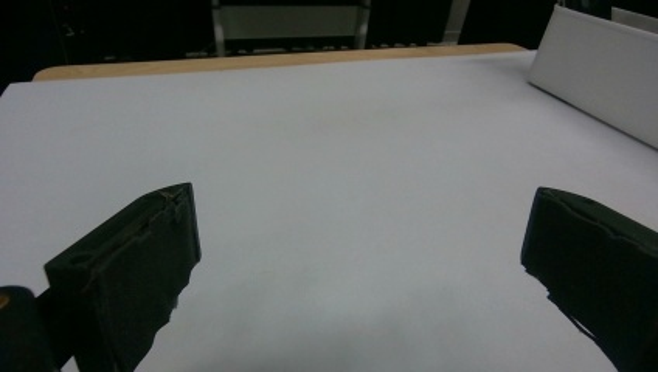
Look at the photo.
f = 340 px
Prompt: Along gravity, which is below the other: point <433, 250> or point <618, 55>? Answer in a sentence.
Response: It's point <433, 250>.

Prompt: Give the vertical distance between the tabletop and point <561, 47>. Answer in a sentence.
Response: Its height is 5.7 centimetres.

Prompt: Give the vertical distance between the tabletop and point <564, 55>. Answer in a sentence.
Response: It's 5.0 centimetres up.

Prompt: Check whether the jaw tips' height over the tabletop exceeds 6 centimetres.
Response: Yes.

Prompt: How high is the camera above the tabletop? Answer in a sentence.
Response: It's 16.0 centimetres up.

